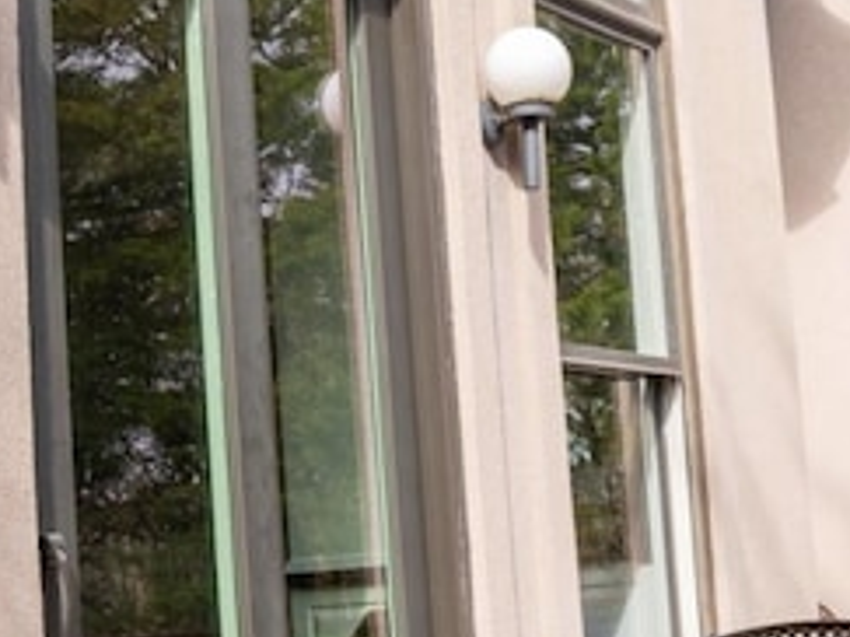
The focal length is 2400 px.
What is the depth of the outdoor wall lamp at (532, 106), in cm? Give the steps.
Endpoints: (547, 29), (515, 180)
True size ≈ 38.0 cm
Apparent size = √((547 - 515)² + (180 - 29)²) = 154 px
Distance from the camera = focal length × true size / apparent size = 2400 × 38.0 / 154 = 592.2 cm
